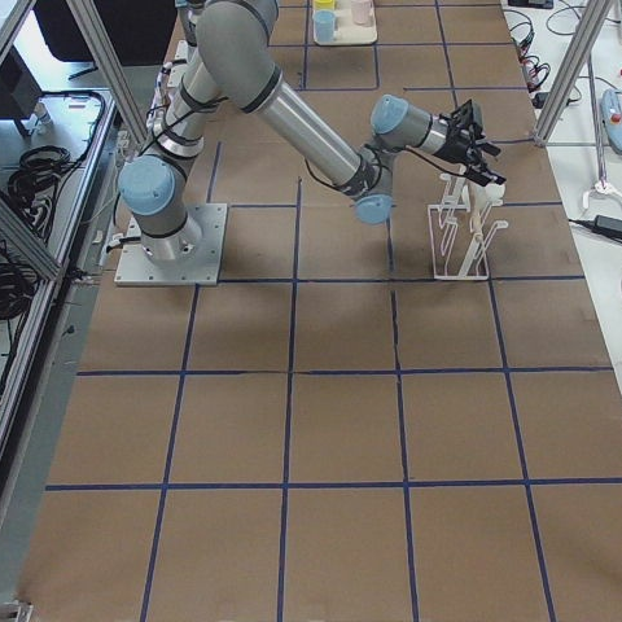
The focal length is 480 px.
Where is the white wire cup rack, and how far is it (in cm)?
(458, 252), 121.2 cm
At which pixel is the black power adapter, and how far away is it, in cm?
(613, 226), 133.1 cm
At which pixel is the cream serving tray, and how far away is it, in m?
(349, 31), 1.687 m
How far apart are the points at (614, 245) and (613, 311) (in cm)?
21.7
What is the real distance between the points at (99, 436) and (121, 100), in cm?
85.5
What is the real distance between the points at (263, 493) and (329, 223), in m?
0.681
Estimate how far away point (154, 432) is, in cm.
100.1
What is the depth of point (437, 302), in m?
1.148
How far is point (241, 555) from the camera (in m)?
0.886
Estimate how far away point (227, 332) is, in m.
1.117
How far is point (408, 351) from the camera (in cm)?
108.5
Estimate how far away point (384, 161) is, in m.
1.016
